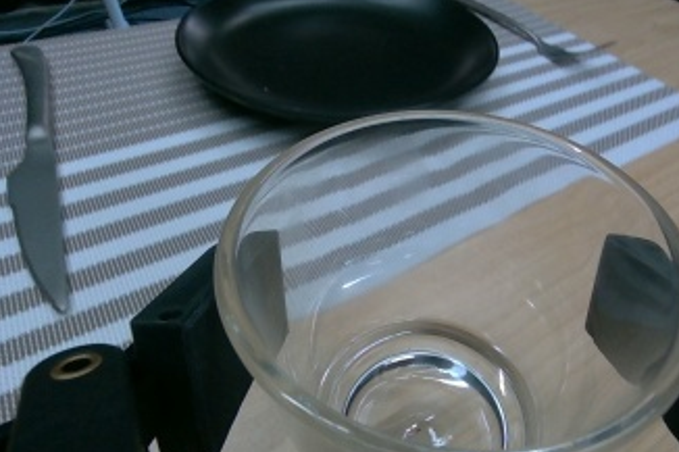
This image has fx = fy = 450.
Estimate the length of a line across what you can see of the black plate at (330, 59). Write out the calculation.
Real size ≈ 19.8 cm
Opposite edges: (182, 59), (496, 59)
Apparent size = 496 - 182 = 314 px
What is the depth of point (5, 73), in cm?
28.6
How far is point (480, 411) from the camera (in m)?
0.13
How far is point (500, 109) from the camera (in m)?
0.31
